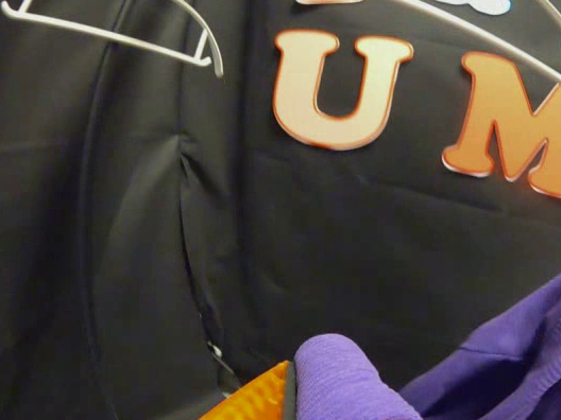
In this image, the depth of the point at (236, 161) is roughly 0.878 m.
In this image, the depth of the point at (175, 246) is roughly 0.893 m.
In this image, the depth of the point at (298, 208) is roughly 0.812 m.
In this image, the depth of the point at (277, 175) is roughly 0.825 m.
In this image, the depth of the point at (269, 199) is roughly 0.843 m.
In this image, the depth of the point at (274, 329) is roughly 0.881 m.
